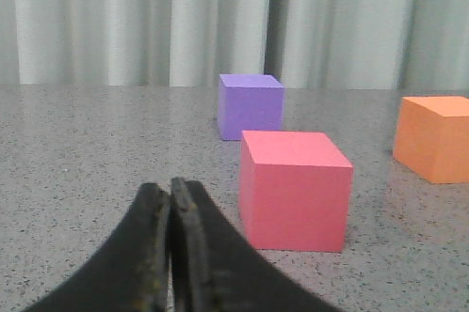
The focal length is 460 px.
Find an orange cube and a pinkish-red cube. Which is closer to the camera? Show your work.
Orange cube: at (432, 133), depth ≈ 39.6 cm
Pinkish-red cube: at (296, 175), depth ≈ 28.3 cm
Depths: 28.3 < 39.6
Closer: pinkish-red cube
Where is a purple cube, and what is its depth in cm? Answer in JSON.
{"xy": [250, 98], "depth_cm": 47.5}
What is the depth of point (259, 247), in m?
0.298
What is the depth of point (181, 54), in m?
0.695
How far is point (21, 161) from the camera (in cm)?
42.7
